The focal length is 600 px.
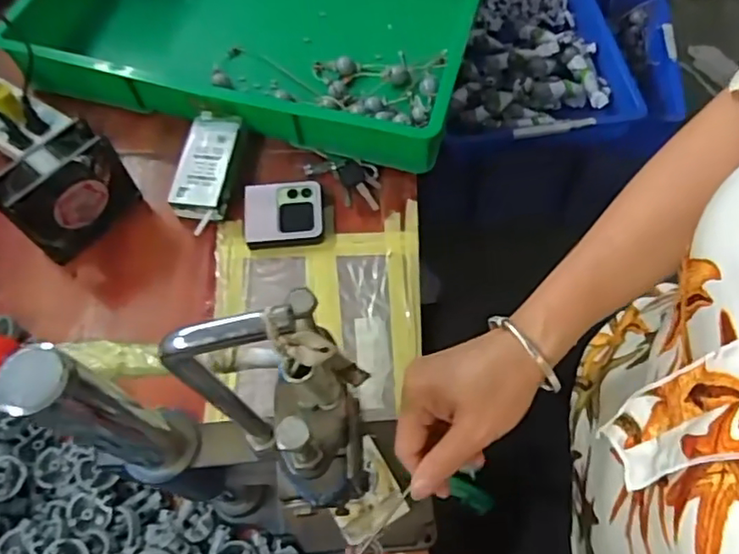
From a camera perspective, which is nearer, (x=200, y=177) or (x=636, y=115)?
(x=200, y=177)

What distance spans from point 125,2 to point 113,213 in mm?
365

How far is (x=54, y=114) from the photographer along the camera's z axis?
31.34 inches

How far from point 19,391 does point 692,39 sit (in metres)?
2.551

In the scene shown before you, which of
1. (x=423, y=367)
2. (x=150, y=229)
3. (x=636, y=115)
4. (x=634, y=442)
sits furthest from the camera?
(x=636, y=115)

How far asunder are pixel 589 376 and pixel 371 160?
37.6 cm

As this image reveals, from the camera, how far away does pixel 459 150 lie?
42.65 inches

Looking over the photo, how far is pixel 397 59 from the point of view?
0.814 metres

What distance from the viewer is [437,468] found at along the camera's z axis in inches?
14.37

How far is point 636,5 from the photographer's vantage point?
4.537 ft

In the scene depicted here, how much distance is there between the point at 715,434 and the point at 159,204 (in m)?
0.670

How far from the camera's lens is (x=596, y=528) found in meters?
0.386

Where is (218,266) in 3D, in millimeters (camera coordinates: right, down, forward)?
(-173, -12, 701)

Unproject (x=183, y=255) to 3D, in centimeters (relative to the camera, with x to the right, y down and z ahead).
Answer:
(-21.7, -2.5, 71.6)

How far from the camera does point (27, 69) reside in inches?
31.68

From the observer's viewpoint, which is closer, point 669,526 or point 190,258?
point 669,526

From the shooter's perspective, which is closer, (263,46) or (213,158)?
(213,158)

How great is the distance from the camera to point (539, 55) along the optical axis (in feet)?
3.792

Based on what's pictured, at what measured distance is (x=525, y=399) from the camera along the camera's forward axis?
35.0 cm

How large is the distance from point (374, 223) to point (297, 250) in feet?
0.312

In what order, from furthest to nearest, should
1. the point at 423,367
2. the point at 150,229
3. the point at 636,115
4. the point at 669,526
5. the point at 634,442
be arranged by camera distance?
1. the point at 636,115
2. the point at 150,229
3. the point at 423,367
4. the point at 634,442
5. the point at 669,526

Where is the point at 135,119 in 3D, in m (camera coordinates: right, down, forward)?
(-0.309, -0.208, 0.813)

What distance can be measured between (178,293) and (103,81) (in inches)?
11.90
